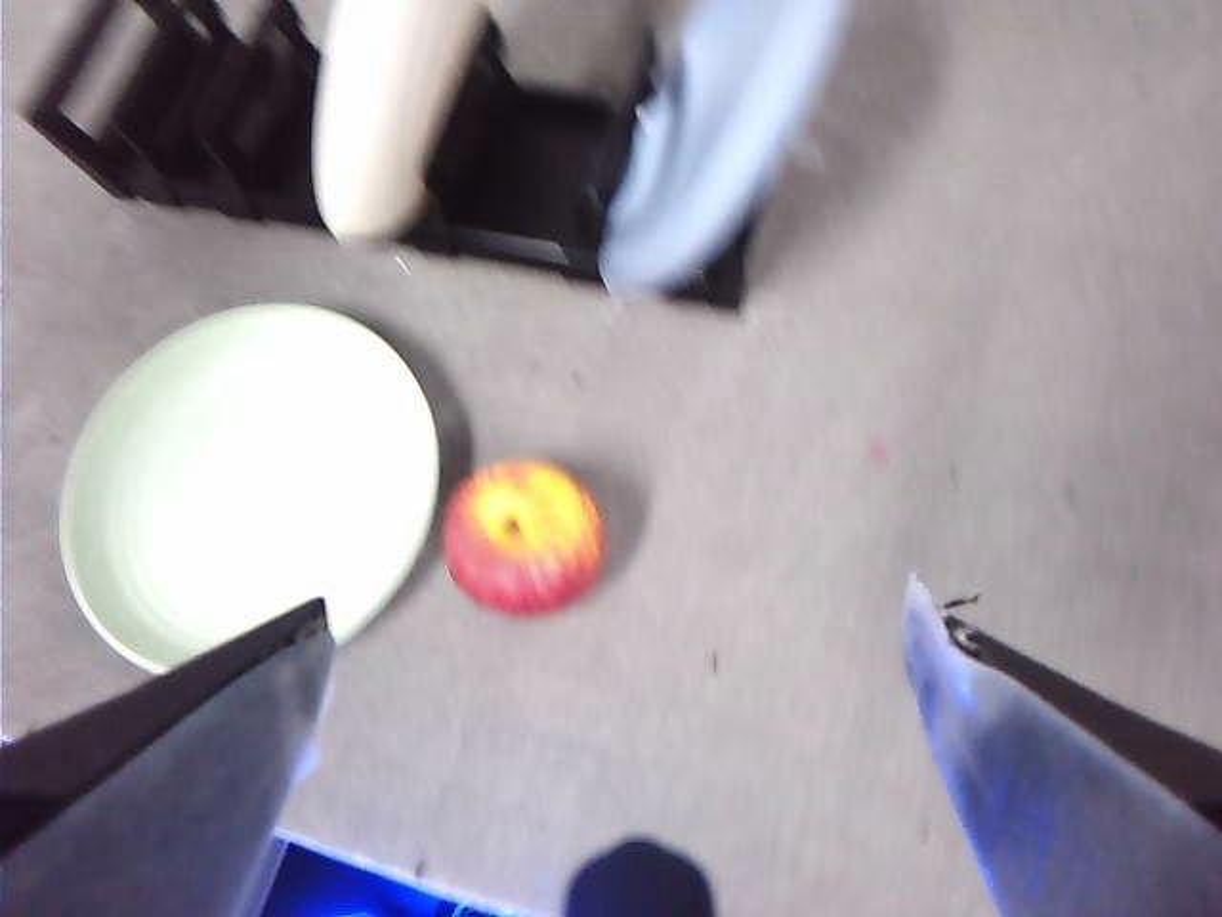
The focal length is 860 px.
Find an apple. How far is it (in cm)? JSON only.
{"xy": [526, 537], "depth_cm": 37.7}
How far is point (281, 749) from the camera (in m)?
0.110
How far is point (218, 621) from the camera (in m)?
0.433
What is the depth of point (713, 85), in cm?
43.1
